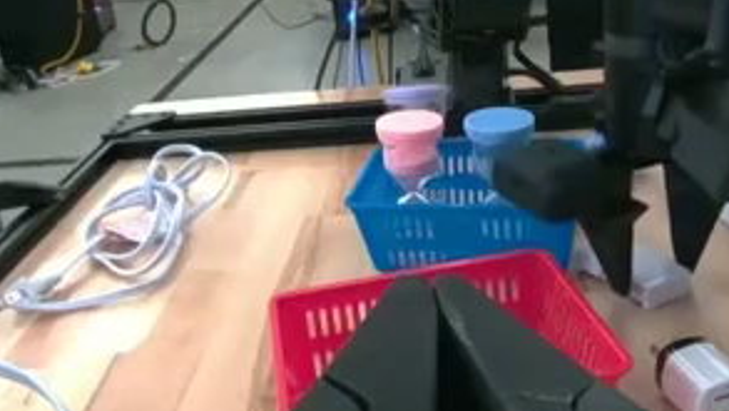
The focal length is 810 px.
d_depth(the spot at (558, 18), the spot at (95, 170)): 28.2 centimetres
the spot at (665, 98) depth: 40.8 centimetres
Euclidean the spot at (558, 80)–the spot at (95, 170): 44.8 centimetres
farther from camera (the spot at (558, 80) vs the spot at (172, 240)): the spot at (558, 80)
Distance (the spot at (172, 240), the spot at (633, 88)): 34.9 centimetres
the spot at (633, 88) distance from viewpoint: 41.9 centimetres
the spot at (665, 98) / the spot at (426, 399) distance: 37.4 centimetres
